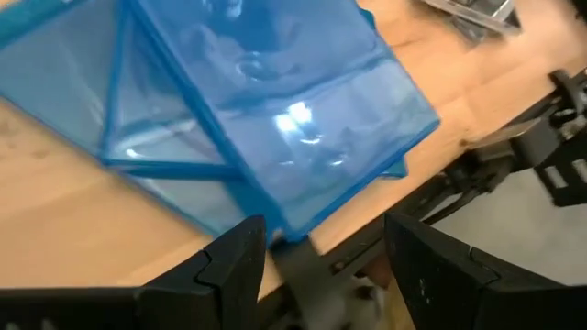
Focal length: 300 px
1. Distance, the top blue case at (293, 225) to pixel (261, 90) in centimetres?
6.9 cm.
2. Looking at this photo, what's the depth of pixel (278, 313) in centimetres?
15.4 cm.
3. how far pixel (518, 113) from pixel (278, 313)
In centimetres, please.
32.5 cm.
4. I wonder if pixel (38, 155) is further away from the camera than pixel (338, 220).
Nope.
